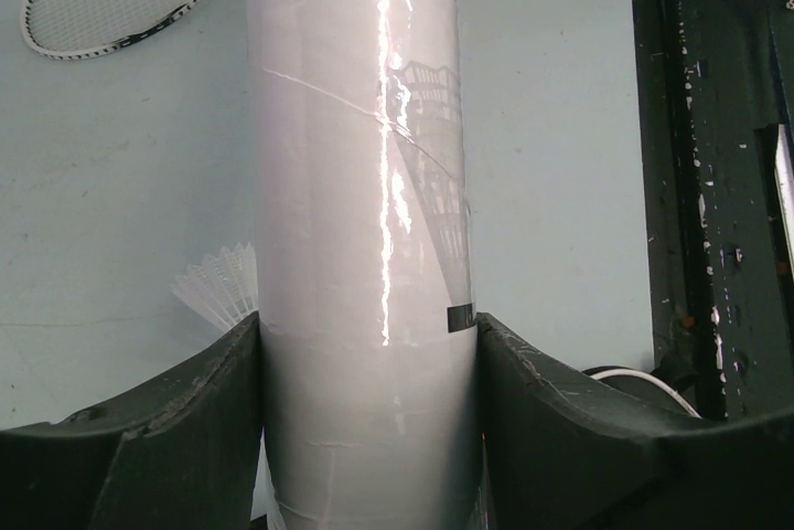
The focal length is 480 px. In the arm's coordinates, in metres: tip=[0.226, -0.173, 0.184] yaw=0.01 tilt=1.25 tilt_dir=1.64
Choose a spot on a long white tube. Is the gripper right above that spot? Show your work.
Long white tube: pixel (368, 330)
Spot straight below the gripper: (374, 323)
Offset right in the picture ≈ 0.007 m
Offset up in the picture ≈ -0.012 m
Picture right, in the arm's axes = (cos(yaw), sin(yaw)) = (cos(0.01), sin(0.01)) = (1.000, 0.010)
Picture up, in the arm's axes = (-sin(yaw), cos(yaw)) = (-0.010, 1.000)
Move = offset right × picture right + offset up × picture up = 0.007 × (1.000, 0.010) + (-0.012) × (-0.010, 1.000) = (0.007, -0.012) m
Goal = tip + move = (0.226, -0.173) + (0.007, -0.012) = (0.233, -0.185) m
Length of the move = √(0.007² + (-0.012)²) = 0.014 m
Lined up (within 0.02 m)? 0.014 < 0.02, so yes
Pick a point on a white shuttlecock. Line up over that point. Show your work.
White shuttlecock: pixel (216, 287)
Spot straight below the gripper: (374, 323)
Offset right in the picture ≈ -0.136 m
Offset up in the picture ≈ 0.065 m
Picture right, in the arm's axes = (cos(yaw), sin(yaw)) = (cos(0.01), sin(0.01)) = (1.000, 0.010)
Picture up, in the arm's axes = (-sin(yaw), cos(yaw)) = (-0.010, 1.000)
Move = offset right × picture right + offset up × picture up = -0.136 × (1.000, 0.010) + 0.065 × (-0.010, 1.000) = (-0.137, 0.064) m
Goal = tip + move = (0.226, -0.173) + (-0.137, 0.064) = (0.089, -0.109) m
Length of the move = √((-0.137)² + 0.064²) = 0.151 m
Lined up to begin with (within 0.02 m)? 0.151 ≥ 0.02, so no
